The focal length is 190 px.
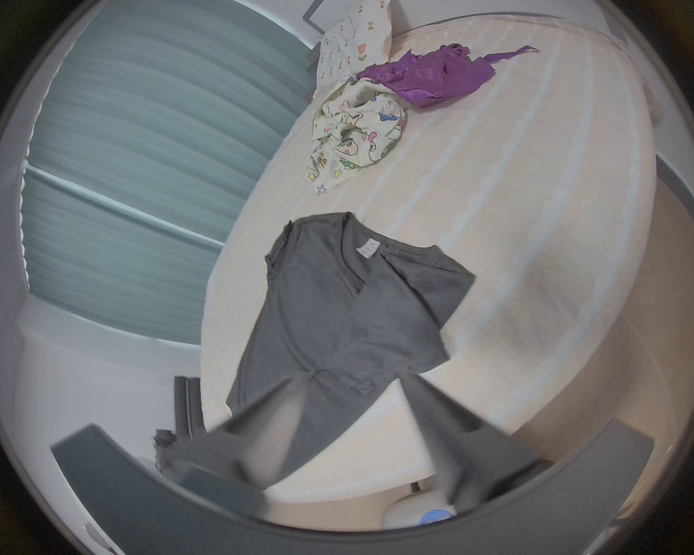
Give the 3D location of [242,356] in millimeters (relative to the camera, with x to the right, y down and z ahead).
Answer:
(-276, 208, 435)

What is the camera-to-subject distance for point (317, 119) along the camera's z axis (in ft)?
1.17

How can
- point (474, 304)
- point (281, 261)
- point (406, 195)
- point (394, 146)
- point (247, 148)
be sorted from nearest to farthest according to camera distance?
point (474, 304), point (406, 195), point (394, 146), point (281, 261), point (247, 148)

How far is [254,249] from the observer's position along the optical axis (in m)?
0.63

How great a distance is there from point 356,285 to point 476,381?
178 mm

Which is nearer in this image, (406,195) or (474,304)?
(474,304)

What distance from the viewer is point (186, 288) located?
1550mm

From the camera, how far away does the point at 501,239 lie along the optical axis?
0.488 ft

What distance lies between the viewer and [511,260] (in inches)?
5.46

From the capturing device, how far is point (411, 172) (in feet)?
0.81

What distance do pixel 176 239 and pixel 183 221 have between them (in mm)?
190

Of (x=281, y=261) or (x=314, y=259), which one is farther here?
(x=281, y=261)

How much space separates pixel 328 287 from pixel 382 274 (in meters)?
0.10

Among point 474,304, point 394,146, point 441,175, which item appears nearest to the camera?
point 474,304

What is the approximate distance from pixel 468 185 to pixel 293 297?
0.33 metres

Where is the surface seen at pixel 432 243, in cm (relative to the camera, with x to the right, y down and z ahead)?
(9.8, -3.9, 20.0)

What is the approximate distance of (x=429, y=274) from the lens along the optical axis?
0.18 m

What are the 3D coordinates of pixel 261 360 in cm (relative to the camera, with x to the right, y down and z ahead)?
(-19.0, 18.5, 37.5)

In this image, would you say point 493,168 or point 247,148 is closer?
point 493,168

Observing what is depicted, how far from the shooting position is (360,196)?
0.31 metres

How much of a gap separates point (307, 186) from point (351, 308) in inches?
15.19

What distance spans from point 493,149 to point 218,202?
5.673 ft

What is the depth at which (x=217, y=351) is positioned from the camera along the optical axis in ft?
2.18
